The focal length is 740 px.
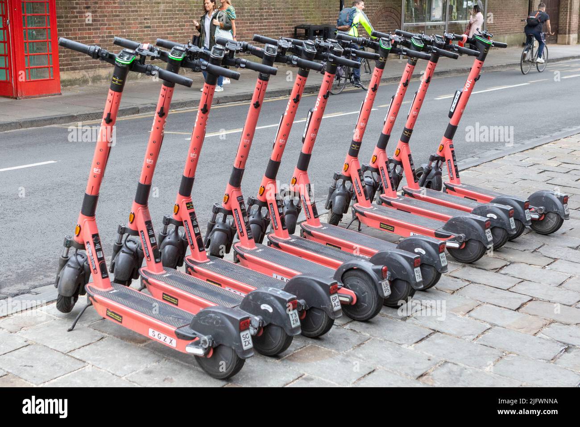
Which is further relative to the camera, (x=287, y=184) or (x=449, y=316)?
(x=287, y=184)

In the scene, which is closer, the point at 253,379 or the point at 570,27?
the point at 253,379

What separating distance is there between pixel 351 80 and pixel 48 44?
6877mm

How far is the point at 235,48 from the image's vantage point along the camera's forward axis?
4.83m

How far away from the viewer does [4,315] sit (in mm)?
4703

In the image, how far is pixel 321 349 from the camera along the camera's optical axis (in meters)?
4.27

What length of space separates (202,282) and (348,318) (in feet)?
3.18

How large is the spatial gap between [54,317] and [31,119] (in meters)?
8.64

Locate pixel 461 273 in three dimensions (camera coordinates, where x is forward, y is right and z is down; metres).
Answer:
(5.61, 1.30, 0.45)

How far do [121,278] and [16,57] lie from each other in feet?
35.8

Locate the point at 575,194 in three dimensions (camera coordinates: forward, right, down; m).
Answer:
(8.05, 3.10, -0.20)

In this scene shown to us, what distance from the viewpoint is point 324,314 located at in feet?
14.1

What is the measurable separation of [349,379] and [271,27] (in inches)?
728

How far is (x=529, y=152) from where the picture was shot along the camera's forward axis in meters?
10.2

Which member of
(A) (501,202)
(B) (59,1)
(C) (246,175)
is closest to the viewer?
(A) (501,202)

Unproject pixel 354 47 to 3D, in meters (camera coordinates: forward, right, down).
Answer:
(6.13, 0.54, -1.37)

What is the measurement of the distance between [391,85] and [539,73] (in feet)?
20.3

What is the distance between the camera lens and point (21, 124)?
12.4 metres

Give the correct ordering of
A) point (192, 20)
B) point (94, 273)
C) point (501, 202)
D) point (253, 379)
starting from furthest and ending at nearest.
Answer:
point (192, 20) → point (501, 202) → point (94, 273) → point (253, 379)

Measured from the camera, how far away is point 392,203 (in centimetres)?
671

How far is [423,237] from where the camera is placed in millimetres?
5270

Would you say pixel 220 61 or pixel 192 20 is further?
pixel 192 20

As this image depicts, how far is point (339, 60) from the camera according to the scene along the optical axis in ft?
18.1
